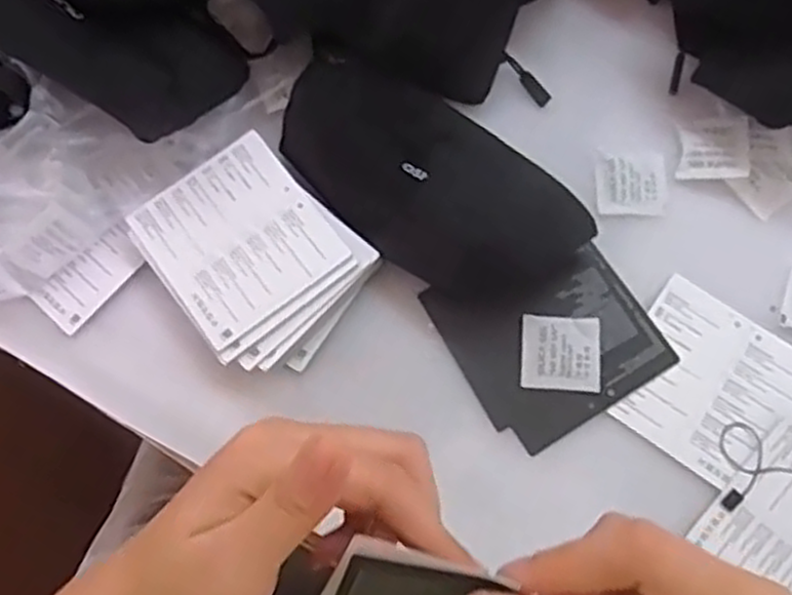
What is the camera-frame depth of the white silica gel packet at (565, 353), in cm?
43.1
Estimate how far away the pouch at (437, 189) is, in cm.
45.5
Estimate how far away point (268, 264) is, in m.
0.44
